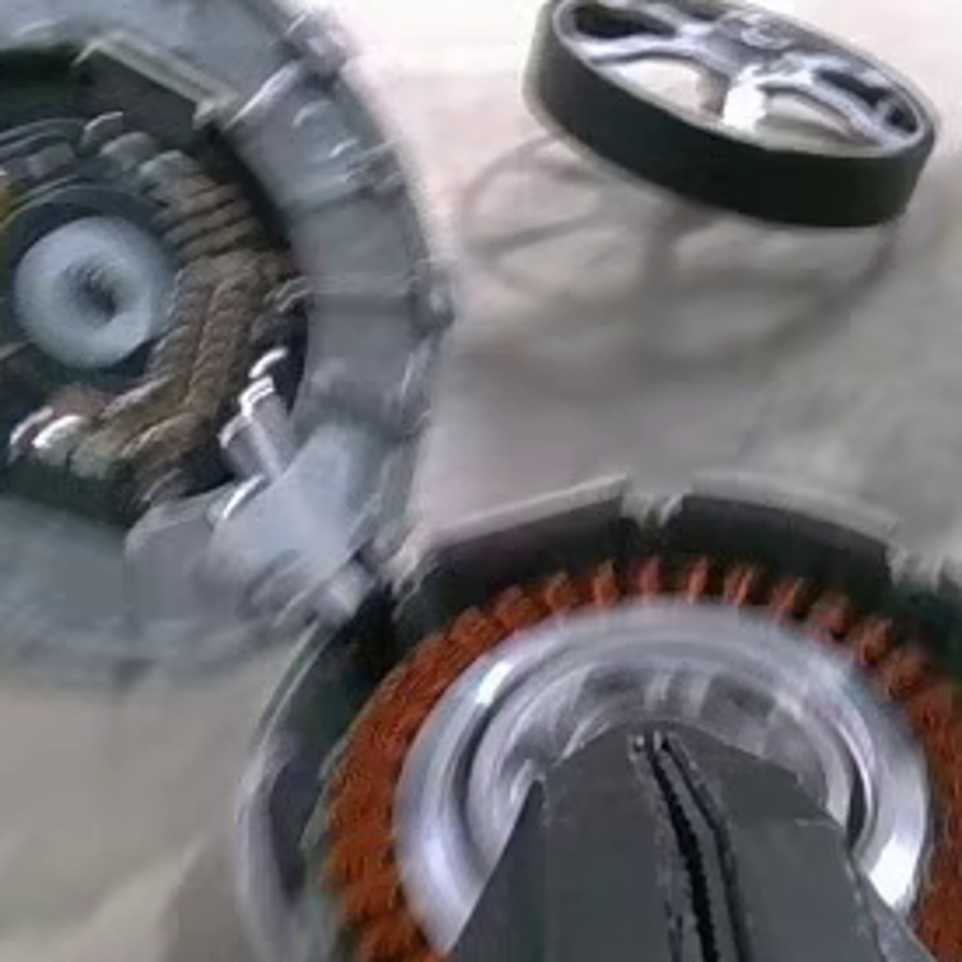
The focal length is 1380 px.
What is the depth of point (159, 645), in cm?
15.8
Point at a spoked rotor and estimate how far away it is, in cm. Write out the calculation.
Pixel: (729, 103)
Edges: (533, 51), (924, 163)
Size in the image = √((924 - 533)² + (163 - 51)²) = 407 px
Physical size ≈ 7.9 cm
Distance = focal length · physical size / size in the image = 1380 · 7.9 / 407 = 26.8 cm
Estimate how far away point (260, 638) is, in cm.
16.6
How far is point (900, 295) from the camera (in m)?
0.265
